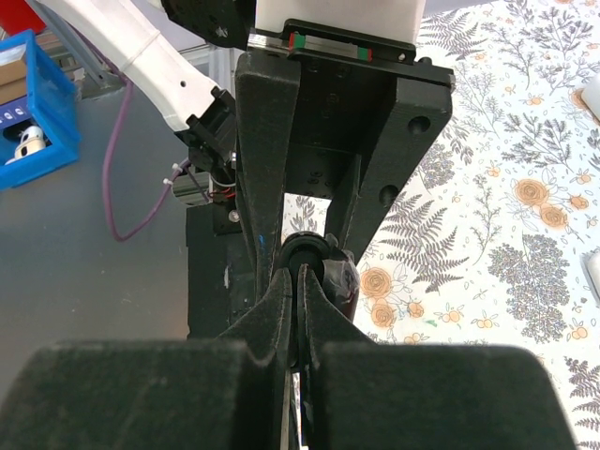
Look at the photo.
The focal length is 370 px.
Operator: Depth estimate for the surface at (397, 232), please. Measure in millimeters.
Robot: ~483mm
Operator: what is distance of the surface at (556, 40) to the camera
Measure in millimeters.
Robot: ~574mm
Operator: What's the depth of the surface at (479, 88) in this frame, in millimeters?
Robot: ~559mm
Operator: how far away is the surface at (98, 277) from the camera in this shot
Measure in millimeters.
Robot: ~530mm
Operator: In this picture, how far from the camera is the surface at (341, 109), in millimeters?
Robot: ~146mm
